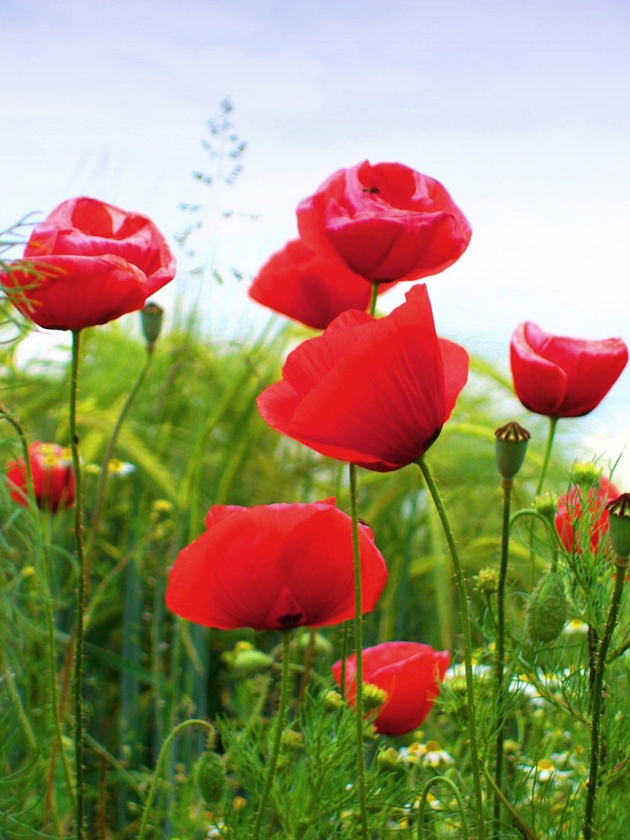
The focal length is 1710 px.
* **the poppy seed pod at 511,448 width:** 0.9 centimeters
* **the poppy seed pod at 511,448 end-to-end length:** 1.7 centimeters
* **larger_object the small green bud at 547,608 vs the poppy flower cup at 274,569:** the poppy flower cup
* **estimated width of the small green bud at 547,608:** 1.1 centimeters
